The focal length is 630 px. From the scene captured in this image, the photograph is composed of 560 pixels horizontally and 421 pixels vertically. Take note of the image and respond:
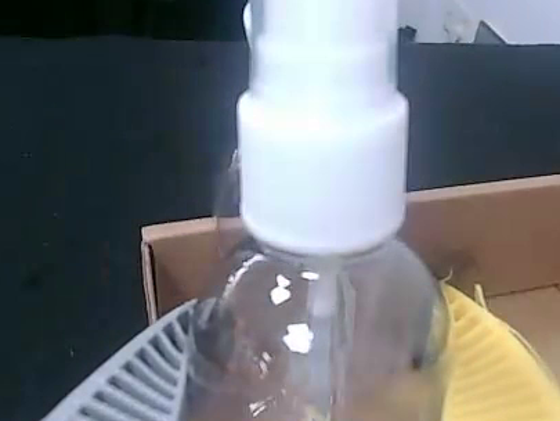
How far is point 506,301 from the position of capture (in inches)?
9.07

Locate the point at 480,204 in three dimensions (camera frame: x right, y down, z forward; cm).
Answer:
(6.5, -0.2, 20.0)

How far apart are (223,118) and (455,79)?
159 mm

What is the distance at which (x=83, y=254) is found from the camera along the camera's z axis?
0.255m

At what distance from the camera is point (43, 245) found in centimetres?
25.7

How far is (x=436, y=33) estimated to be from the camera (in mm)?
1448

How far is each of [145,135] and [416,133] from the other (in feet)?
0.477

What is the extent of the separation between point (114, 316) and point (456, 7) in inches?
50.69

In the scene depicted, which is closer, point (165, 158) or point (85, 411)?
point (85, 411)

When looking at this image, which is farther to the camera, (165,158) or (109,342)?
(165,158)

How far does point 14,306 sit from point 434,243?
0.491ft

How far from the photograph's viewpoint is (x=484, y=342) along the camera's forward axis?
10.5cm

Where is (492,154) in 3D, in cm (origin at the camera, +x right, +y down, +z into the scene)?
(11.5, -3.0, 33.4)

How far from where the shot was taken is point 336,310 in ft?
0.304

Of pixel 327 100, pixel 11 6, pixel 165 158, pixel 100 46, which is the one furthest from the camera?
pixel 11 6

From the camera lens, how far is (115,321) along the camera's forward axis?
0.230 m

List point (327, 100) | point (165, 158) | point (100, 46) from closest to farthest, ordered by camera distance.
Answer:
point (327, 100) → point (165, 158) → point (100, 46)

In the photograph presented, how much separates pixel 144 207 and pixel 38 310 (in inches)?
2.66

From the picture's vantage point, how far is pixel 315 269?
9.3 centimetres

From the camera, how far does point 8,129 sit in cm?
31.8

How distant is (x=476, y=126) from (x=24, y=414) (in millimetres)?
269

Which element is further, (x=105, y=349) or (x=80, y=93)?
(x=80, y=93)

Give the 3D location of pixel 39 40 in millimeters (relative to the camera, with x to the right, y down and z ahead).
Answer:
(-148, -104, 394)
